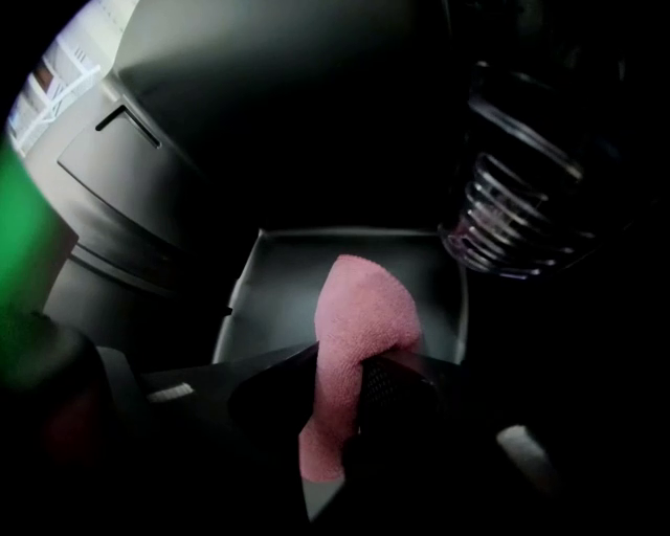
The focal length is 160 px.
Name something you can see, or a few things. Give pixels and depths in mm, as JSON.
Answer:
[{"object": "pink cloth", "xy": [364, 309], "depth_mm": 88}, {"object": "pale back panel", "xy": [282, 282], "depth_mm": 200}]

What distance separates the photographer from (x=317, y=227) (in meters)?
0.215

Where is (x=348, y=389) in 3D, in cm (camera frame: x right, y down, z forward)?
(0.6, 7.1, 7.5)

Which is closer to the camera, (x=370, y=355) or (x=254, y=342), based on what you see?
(x=370, y=355)

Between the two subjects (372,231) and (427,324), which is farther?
(372,231)

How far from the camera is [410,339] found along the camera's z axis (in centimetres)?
8.8

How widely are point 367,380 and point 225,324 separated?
0.697 ft

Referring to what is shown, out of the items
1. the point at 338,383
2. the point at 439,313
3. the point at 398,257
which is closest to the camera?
the point at 338,383

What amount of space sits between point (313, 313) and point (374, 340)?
4.11 inches

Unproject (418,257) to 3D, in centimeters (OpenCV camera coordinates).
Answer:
(8.9, -0.8, 16.1)

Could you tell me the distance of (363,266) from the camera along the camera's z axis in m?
0.106

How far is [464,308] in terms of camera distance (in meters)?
0.125

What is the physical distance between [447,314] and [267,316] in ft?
0.667

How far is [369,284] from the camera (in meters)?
0.097

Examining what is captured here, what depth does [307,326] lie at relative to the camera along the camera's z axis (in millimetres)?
168

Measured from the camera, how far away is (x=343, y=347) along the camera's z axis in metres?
0.080

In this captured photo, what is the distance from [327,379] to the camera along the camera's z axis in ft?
0.256
